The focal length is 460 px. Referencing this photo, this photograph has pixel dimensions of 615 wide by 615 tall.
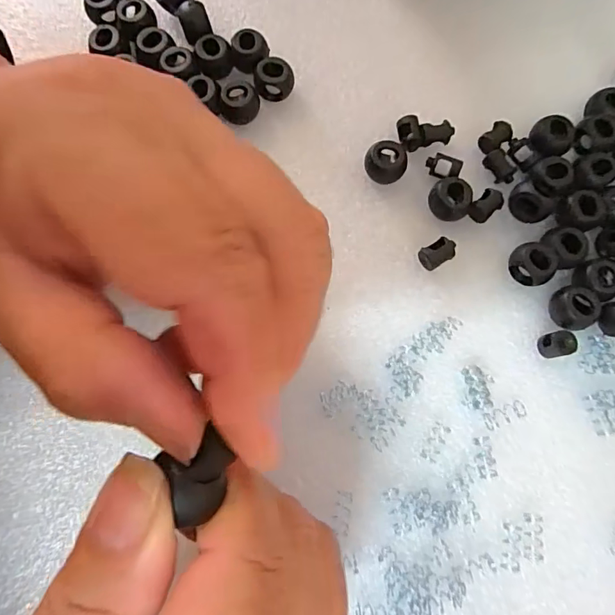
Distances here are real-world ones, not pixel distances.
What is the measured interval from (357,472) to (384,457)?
0.012 m

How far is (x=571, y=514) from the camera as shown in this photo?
0.565 feet

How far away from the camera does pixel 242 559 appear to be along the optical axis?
8.9 centimetres

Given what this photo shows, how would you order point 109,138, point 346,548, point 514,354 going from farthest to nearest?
point 514,354, point 346,548, point 109,138

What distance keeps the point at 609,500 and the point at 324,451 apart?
10.9 centimetres

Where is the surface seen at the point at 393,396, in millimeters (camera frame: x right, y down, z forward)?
(34, 35, 179)

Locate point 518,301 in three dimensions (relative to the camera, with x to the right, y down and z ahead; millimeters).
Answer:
(89, -3, 193)

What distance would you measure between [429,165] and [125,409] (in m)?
0.165

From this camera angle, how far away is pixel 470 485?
172 millimetres

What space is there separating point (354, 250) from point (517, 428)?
97 millimetres

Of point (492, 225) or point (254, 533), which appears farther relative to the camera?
point (492, 225)

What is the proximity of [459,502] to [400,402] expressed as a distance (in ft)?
0.138

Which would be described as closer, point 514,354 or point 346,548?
point 346,548

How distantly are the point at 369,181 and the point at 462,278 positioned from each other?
5.9 cm

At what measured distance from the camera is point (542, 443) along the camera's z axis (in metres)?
0.178

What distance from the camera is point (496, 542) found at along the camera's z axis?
0.168m

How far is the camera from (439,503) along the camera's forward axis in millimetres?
170

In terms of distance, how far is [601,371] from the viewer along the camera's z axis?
0.598 ft

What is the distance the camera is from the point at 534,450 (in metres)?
0.177

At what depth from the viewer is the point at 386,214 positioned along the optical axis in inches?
7.85

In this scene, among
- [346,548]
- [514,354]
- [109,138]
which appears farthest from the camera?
[514,354]

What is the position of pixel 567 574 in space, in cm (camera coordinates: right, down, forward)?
(9.6, 9.9, 16.8)

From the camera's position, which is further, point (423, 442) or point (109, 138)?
point (423, 442)
